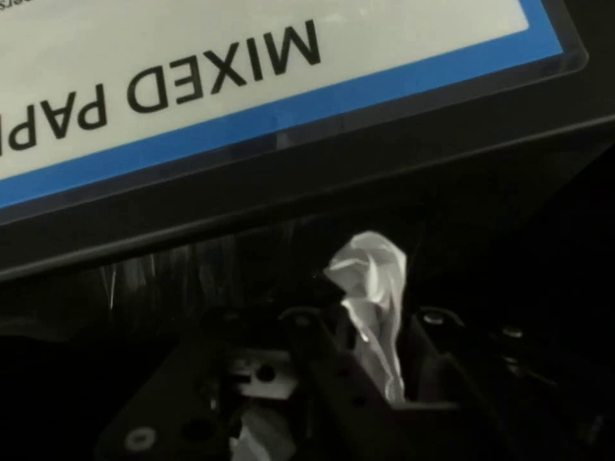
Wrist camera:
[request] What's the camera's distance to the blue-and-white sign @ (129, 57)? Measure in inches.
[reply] About 7.2 inches from the camera.
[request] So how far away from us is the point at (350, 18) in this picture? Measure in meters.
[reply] Maybe 0.176 meters.
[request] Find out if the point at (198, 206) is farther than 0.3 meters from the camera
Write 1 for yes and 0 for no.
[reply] 0
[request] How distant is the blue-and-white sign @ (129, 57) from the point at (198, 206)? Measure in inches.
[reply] The distance is about 2.8 inches.
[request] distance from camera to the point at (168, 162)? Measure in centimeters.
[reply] Approximately 17.0 centimeters.
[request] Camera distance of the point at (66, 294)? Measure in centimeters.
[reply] Looks like 39.2 centimeters.
